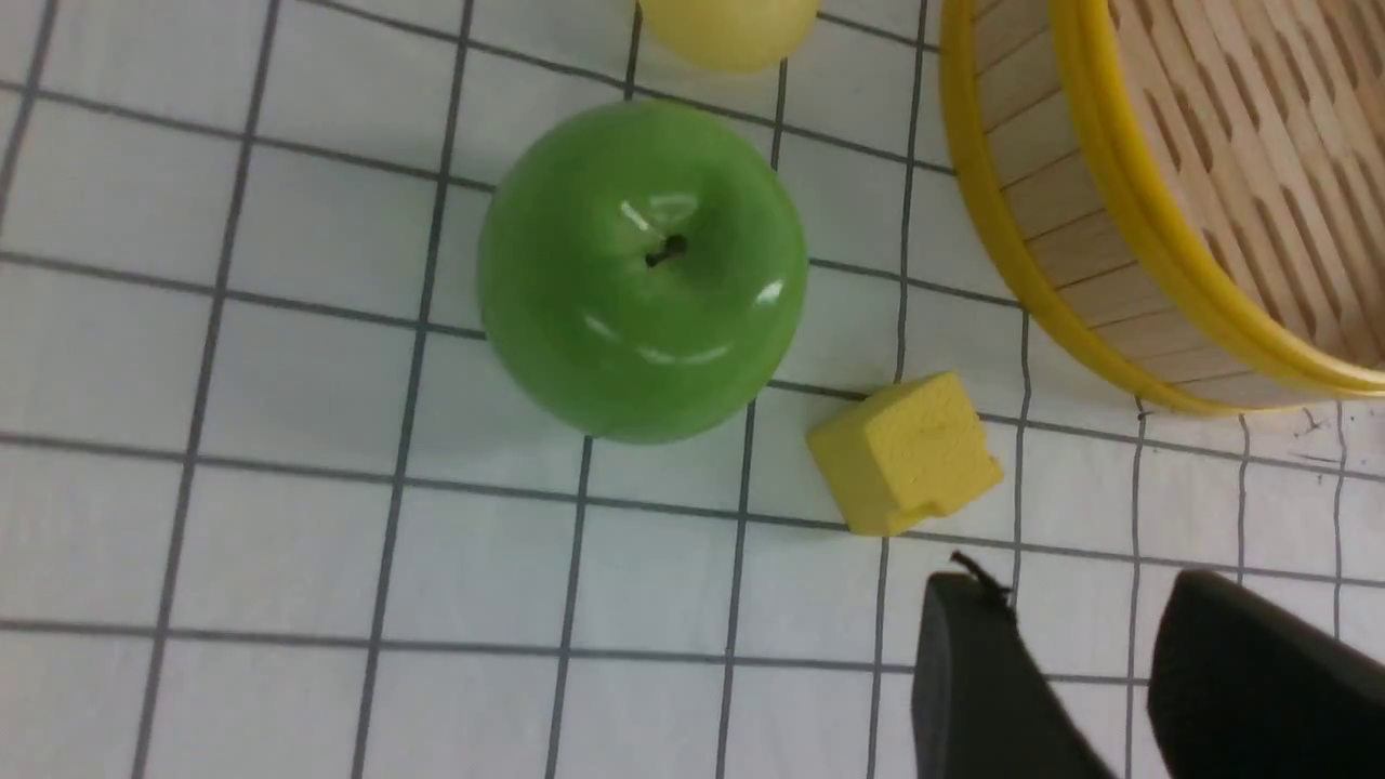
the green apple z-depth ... 8 inches
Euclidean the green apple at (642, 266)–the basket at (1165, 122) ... 8 inches
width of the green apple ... 3 inches
